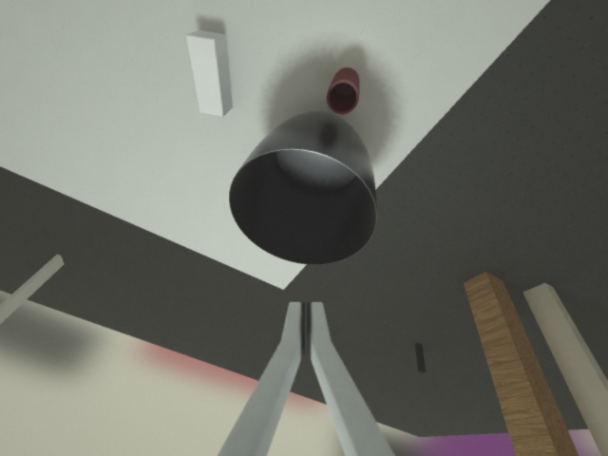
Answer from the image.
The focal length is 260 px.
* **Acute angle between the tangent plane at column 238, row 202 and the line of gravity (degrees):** 1
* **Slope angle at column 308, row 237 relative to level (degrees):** 87
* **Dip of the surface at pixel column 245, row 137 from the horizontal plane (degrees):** 0
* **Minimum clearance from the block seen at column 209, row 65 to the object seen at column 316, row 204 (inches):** 3
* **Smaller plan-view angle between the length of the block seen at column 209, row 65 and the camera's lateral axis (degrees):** 84
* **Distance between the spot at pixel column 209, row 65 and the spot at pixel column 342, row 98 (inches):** 8
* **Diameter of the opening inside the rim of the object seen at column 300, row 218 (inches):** 8
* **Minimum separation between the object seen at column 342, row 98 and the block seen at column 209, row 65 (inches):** 7
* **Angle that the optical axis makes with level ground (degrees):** 45
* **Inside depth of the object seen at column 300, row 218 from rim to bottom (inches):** 7
